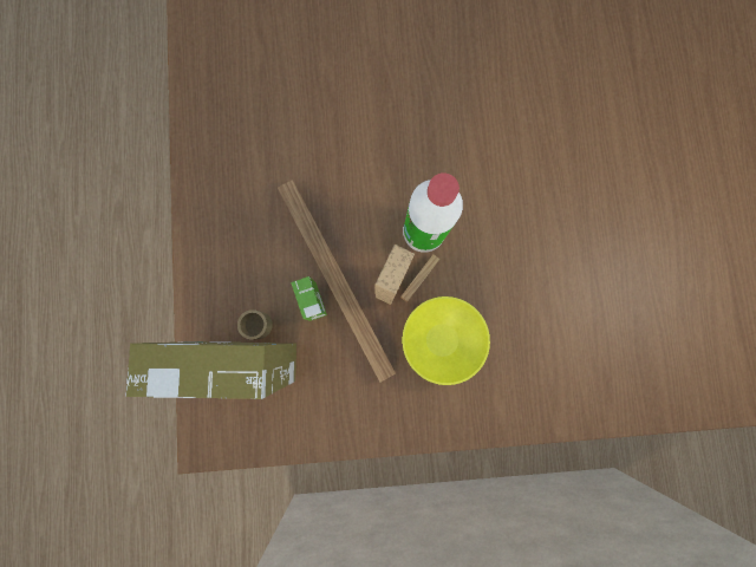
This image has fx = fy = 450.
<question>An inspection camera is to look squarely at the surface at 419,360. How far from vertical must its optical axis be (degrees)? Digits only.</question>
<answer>46</answer>
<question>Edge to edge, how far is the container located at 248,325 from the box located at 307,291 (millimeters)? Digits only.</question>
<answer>49</answer>
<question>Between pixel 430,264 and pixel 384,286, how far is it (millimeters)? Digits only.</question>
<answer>157</answer>
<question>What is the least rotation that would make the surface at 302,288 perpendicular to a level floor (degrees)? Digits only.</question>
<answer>90</answer>
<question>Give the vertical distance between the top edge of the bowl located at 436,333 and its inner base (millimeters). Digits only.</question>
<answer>32</answer>
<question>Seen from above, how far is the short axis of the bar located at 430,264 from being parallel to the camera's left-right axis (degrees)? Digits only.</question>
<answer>36</answer>
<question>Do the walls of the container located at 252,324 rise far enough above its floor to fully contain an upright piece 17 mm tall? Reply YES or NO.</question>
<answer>YES</answer>
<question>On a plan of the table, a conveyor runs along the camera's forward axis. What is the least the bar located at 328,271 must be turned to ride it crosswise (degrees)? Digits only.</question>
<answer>62</answer>
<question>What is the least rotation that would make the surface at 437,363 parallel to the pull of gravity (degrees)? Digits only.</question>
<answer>50</answer>
